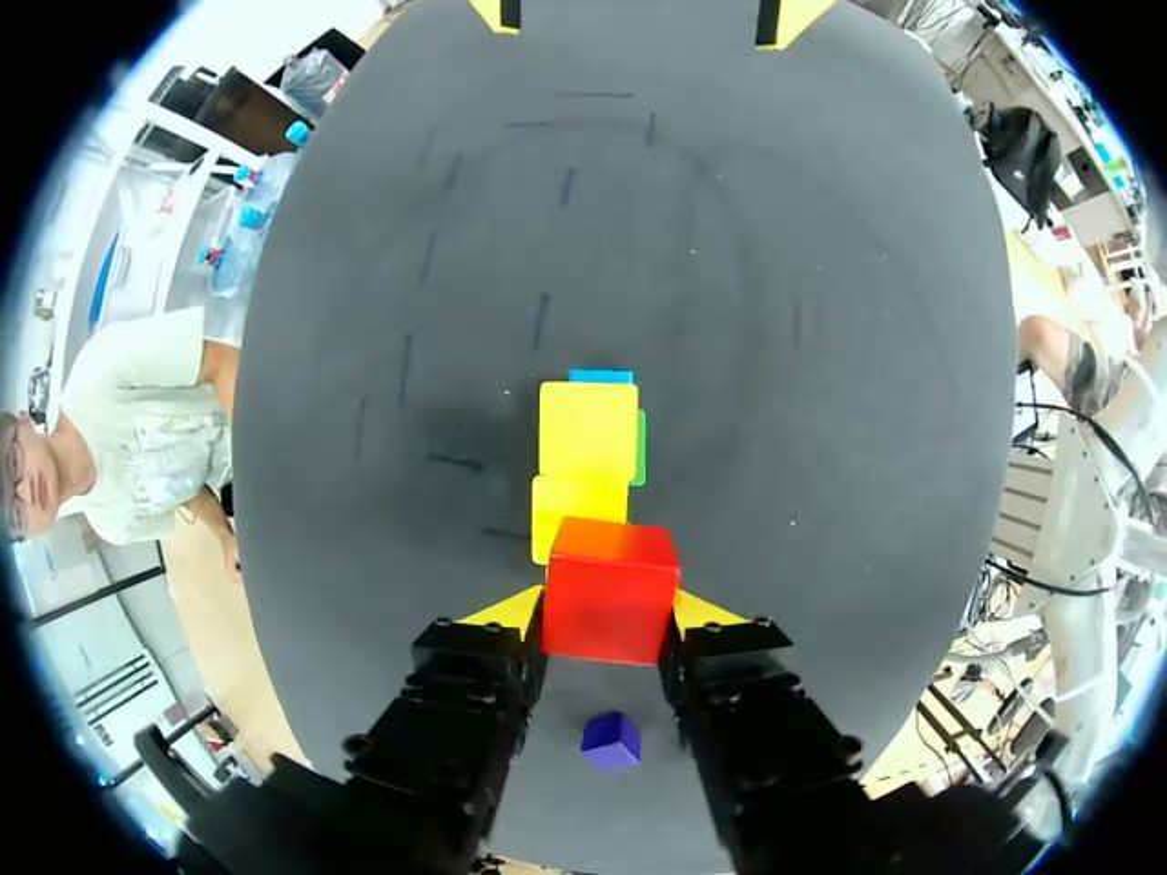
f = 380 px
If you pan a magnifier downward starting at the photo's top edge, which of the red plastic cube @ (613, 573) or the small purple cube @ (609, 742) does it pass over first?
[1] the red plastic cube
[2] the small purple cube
[1]

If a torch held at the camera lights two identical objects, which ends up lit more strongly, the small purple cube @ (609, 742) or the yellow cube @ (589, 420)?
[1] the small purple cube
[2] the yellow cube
[2]

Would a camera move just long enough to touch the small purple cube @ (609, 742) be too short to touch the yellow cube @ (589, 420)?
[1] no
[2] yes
[1]

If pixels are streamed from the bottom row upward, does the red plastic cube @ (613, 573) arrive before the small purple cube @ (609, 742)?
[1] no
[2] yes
[1]

